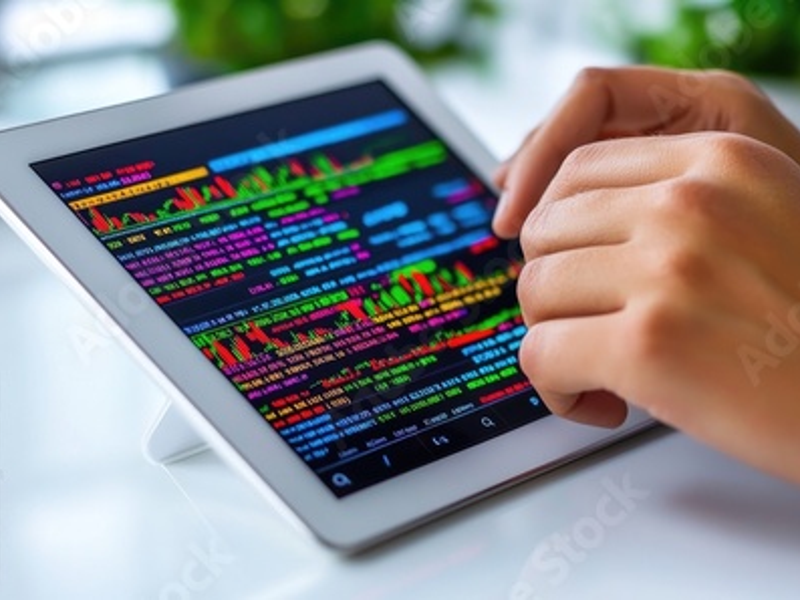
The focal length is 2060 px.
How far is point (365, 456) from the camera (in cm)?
77.7
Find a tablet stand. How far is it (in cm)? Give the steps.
Location: (172, 437)
Opposite edges: (146, 456), (190, 425)
Size in the image = √((190 − 146)² + (456 − 425)²) = 54 px
True size ≈ 2.1 cm
Depth = focal length × true size ÷ size in the image = 2060 × 2.1 ÷ 54 = 80.1 cm
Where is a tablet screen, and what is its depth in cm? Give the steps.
Location: (323, 274)
Opposite edges: (125, 141), (532, 419)
Size in the image = √((532 − 125)² + (419 − 141)²) = 493 px
True size ≈ 19.8 cm
Depth = focal length × true size ÷ size in the image = 2060 × 19.8 ÷ 493 = 82.7 cm
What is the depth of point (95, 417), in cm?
86.0
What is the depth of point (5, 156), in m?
0.796
